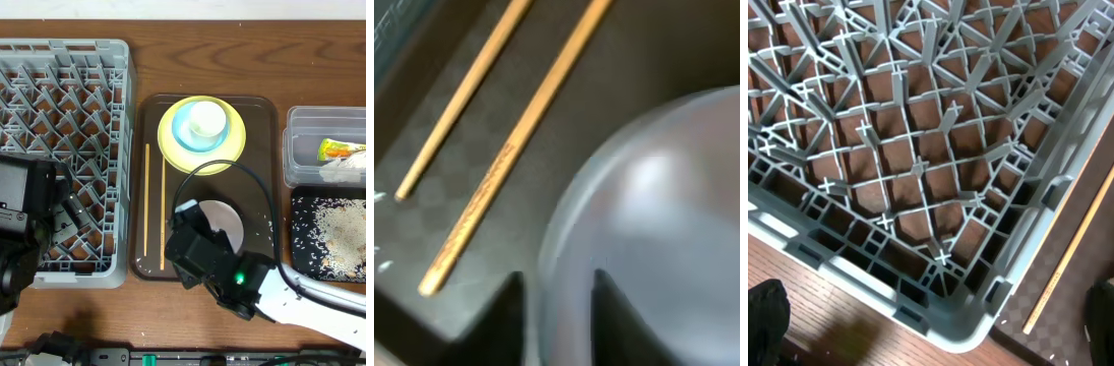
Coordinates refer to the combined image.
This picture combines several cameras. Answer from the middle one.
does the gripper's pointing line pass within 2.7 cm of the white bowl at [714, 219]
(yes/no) no
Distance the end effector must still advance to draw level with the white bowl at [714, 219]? ~2.8 cm
